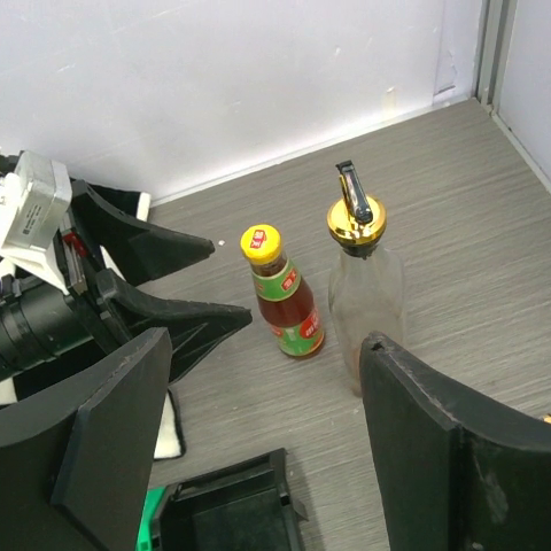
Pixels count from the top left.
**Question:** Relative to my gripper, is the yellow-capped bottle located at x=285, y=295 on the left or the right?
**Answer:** Right

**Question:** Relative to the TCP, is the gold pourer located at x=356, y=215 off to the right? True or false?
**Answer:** True

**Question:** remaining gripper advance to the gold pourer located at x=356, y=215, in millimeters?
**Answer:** Around 118 mm

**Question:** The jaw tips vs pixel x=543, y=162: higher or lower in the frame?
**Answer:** Lower

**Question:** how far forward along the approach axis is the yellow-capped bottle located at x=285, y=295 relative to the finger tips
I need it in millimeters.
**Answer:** Around 187 mm

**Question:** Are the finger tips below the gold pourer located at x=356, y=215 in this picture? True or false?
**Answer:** True

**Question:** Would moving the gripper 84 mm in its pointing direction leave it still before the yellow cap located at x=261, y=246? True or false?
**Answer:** True

